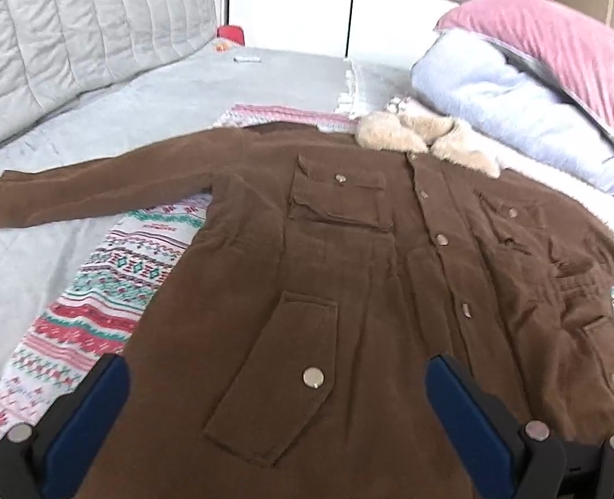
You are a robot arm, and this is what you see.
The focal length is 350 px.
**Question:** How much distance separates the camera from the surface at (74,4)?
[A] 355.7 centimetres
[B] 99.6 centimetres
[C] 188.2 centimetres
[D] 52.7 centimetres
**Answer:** [D]

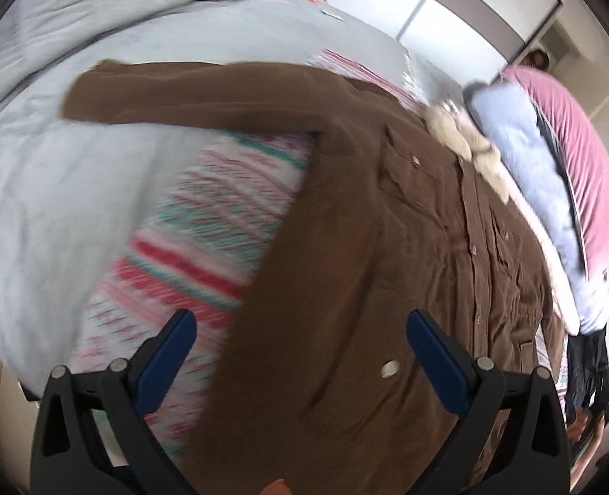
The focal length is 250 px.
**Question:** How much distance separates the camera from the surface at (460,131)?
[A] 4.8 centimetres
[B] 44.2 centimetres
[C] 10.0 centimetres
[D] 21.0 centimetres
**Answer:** [B]

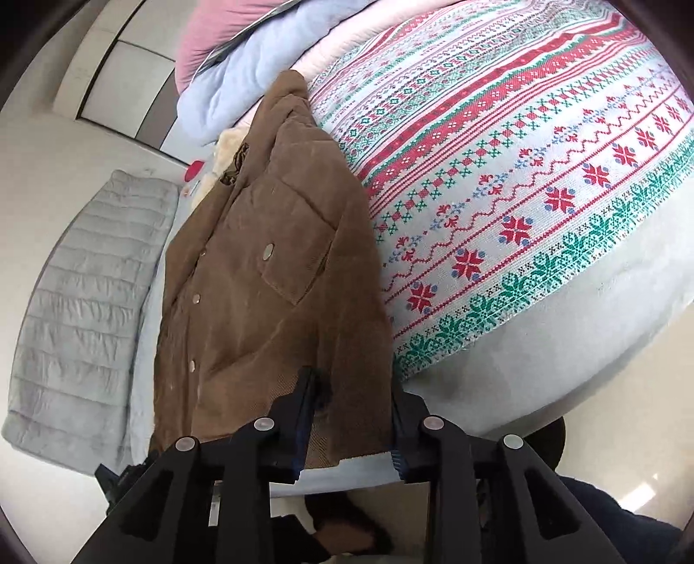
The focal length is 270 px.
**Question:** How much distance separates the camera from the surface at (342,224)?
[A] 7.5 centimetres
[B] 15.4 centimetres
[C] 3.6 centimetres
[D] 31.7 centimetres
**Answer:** [B]

